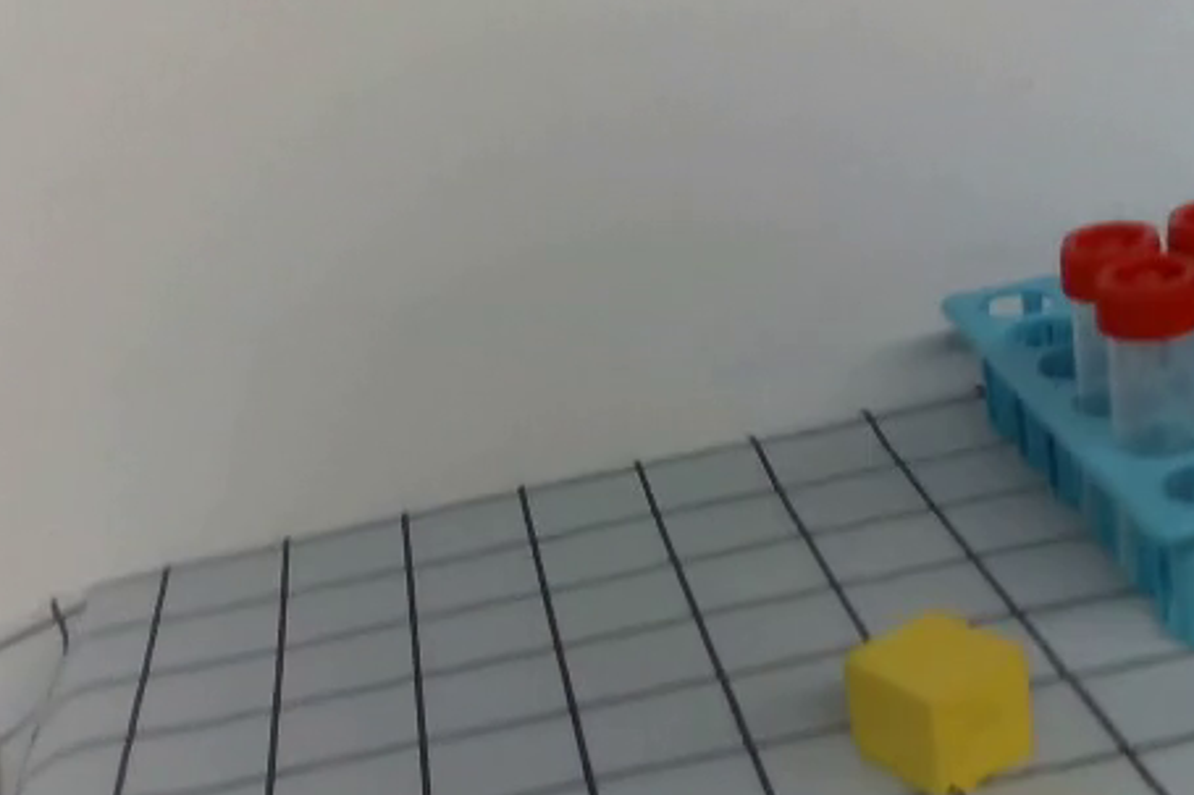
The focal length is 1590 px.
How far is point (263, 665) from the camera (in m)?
0.608
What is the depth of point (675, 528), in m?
0.653
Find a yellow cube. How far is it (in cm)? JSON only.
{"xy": [938, 691], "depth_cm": 45.1}
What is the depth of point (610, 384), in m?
0.667
